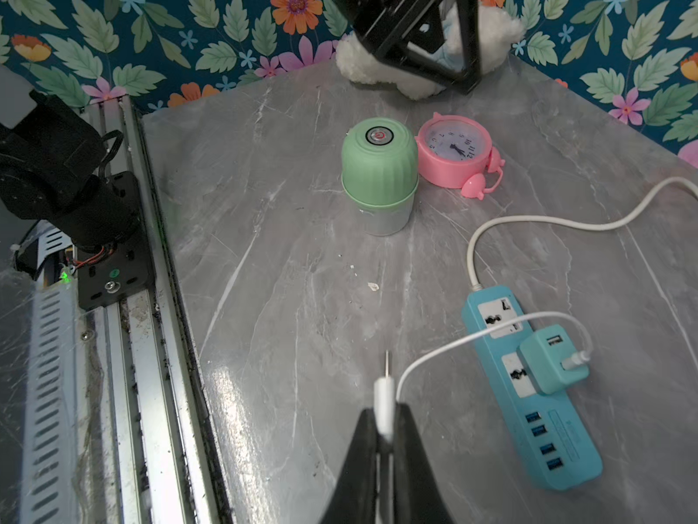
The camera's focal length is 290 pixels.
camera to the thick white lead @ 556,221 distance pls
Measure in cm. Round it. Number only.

39

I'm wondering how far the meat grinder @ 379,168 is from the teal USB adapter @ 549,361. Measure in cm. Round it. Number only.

21

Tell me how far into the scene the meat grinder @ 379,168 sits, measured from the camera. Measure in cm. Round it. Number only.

29

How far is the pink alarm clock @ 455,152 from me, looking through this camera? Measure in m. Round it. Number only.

0.42

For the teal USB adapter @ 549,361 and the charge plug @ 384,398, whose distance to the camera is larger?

teal USB adapter

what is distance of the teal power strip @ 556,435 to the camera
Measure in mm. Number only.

236

